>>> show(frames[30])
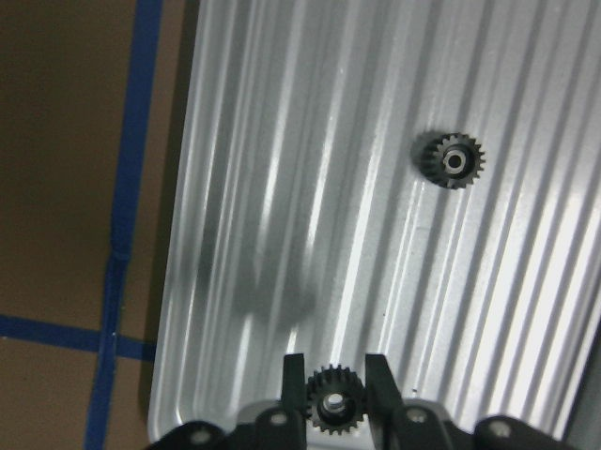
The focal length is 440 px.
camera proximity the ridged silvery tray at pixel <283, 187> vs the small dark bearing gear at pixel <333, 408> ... small dark bearing gear
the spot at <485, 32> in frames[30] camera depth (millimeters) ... 169
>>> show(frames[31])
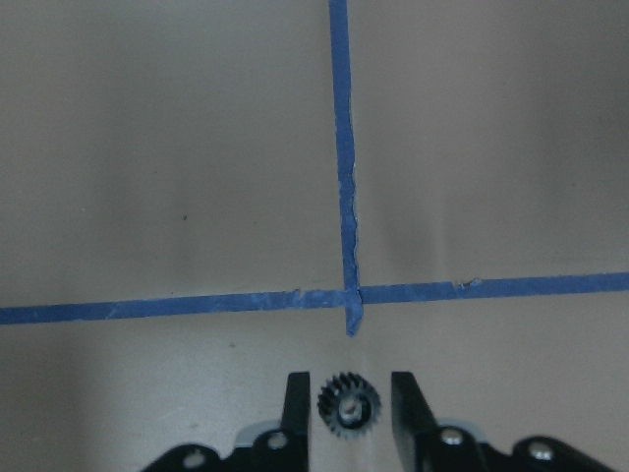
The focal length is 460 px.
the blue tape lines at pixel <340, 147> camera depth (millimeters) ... 255
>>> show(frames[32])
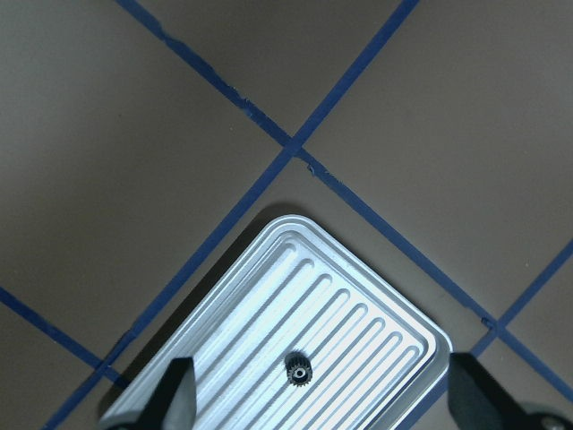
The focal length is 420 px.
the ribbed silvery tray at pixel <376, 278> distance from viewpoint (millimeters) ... 336
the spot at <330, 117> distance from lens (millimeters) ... 326
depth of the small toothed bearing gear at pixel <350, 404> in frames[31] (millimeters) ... 155
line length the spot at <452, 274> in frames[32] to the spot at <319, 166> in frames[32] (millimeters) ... 146
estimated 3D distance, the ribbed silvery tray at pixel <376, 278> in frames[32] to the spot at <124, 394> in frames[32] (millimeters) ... 227
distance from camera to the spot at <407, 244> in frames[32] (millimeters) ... 345
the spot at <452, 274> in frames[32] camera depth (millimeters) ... 352
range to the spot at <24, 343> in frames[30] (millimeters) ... 188
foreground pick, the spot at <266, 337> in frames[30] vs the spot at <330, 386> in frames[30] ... spot at <330, 386> in frames[30]
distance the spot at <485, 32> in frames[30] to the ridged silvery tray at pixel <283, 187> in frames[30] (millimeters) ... 99
